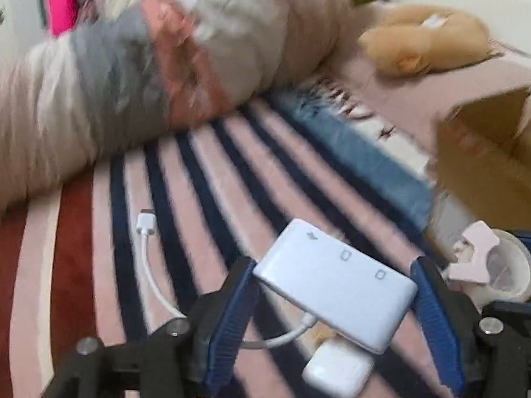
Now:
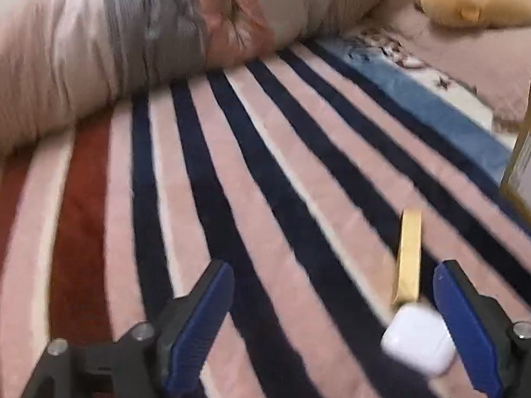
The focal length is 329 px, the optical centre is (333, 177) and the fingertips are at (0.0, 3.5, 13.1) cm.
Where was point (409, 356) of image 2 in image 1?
[327, 384]
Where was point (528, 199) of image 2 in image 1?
[446, 244]
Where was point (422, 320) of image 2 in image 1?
[337, 355]
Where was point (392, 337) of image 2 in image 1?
[315, 368]
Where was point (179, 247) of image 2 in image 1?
[153, 296]
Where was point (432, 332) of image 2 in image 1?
[345, 365]
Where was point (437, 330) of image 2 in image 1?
[349, 363]
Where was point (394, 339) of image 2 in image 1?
[316, 369]
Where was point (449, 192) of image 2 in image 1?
[374, 243]
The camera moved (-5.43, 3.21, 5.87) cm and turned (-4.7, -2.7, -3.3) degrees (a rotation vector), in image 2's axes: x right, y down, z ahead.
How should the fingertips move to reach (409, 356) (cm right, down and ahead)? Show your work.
Same point in image 1: (327, 384)
Lens distortion: too large to triangulate
Depth ~ 19.1 cm
Right of the camera ~ 5.0 cm
Down from the camera ~ 11.9 cm
From the fingertips = (right, down, depth) - fingertips = (5.0, 11.9, 19.1) - (0.0, 3.5, 13.1) = (5.0, 8.4, 6.0) cm
Between the fingers? no
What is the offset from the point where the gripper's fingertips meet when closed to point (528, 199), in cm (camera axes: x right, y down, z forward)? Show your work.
Same point in image 1: (446, 244)
Lens distortion: too large to triangulate
Depth ~ 28.3 cm
Right of the camera ~ 19.1 cm
Down from the camera ~ 2.2 cm
From the fingertips = (right, down, depth) - fingertips = (19.1, 2.2, 28.3) - (0.0, 3.5, 13.1) = (19.1, -1.3, 15.2) cm
Between the fingers? no
